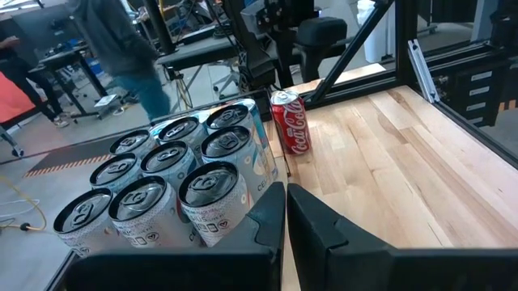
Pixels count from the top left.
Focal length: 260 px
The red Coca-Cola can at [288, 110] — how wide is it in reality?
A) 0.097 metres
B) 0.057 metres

B

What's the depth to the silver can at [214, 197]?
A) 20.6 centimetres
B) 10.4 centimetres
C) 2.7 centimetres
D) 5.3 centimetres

A

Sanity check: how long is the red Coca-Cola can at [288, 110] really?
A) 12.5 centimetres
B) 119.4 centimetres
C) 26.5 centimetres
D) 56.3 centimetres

A

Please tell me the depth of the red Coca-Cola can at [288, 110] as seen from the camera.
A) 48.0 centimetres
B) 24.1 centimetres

A

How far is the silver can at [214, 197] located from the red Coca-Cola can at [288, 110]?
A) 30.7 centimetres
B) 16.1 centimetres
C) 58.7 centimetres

A

